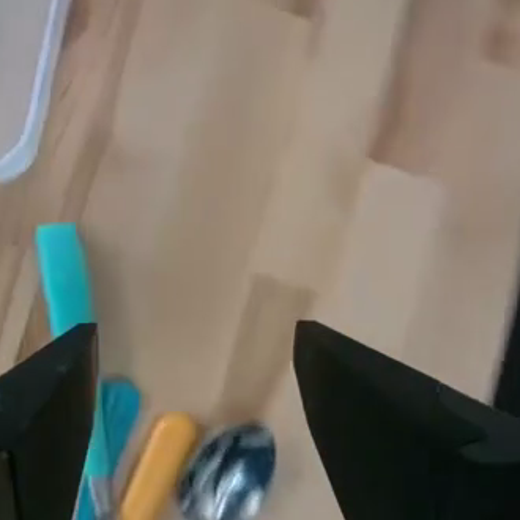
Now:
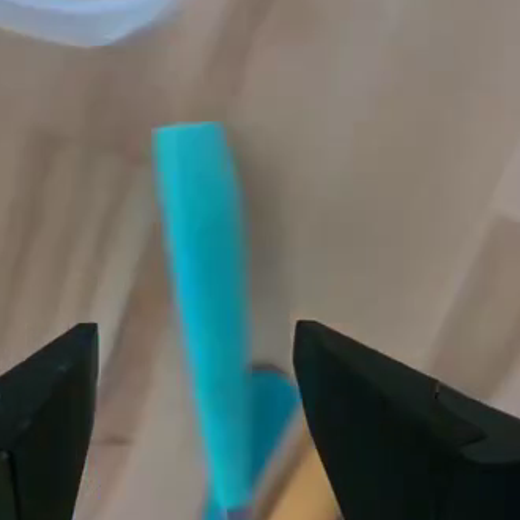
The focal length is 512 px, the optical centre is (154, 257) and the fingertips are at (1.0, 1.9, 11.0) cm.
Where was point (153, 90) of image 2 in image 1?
[35, 209]
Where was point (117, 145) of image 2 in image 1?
[12, 243]
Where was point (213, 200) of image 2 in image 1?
[69, 272]
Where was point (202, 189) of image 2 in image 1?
[64, 262]
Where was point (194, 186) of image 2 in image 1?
[59, 260]
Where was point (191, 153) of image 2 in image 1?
[56, 240]
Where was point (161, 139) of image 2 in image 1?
[38, 233]
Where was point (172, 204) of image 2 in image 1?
[44, 276]
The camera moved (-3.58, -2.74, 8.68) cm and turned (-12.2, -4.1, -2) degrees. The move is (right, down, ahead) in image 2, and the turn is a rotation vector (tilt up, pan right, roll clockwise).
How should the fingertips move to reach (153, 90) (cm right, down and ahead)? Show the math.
In image 1: (35, 209)
Lens distortion: small
With the camera's turn undone = (35, 209) rotated by (12.2, 4.1, 2) degrees = (72, 93)
Shift in x = 72 − 153 = -81 px
Pixels from centre = 72 − 154 = -82 px
Depth = (focal length × move right − pixels from centre × move ahead) ÷ shift = (512 × (-3.58) − (-82) × 8.68) ÷ (-81) = (-1832.96 − (-711.76)) ÷ (-81) = -1121.2 ÷ (-81) = 13.8 cm
Right of the camera = (x − centre x) × depth ÷ focal length = (153 − 154) × 13.8 ÷ 512 = 0.0 cm
Down from the camera = (y − centre y) × depth ÷ focal length = (90 − 257) × 13.8 ÷ 512 = -4.5 cm
Offset = (right, down, depth) − fingertips = (0.0, -4.5, 13.8) − (1.0, 1.9, 11.0) = (-1.0, -6.4, 2.8) cm
Between the fingers? no
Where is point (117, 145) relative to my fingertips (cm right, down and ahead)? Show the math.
In image 1: (12, 243)
Lens distortion: small
With the camera's turn undone = (12, 243) rotated by (12.2, 4.1, 2) degrees = (50, 128)
Shift in x = 50 − 117 = -67 px
Pixels from centre = 50 − 154 = -104 px
Depth = (focal length × move right − pixels from centre × move ahead) ÷ shift = (512 × (-3.58) − (-104) × 8.68) ÷ (-67) = (-1832.96 − (-902.72)) ÷ (-67) = -930.24 ÷ (-67) = 13.9 cm
Right of the camera = (x − centre x) × depth ÷ focal length = (117 − 154) × 13.9 ÷ 512 = -1.0 cm
Down from the camera = (y − centre y) × depth ÷ focal length = (145 − 257) × 13.9 ÷ 512 = -3.0 cm
Offset = (right, down, depth) − fingertips = (-1.0, -3.0, 13.9) − (1.0, 1.9, 11.0) = (-2.0, -4.9, 2.9) cm
Between the fingers? no
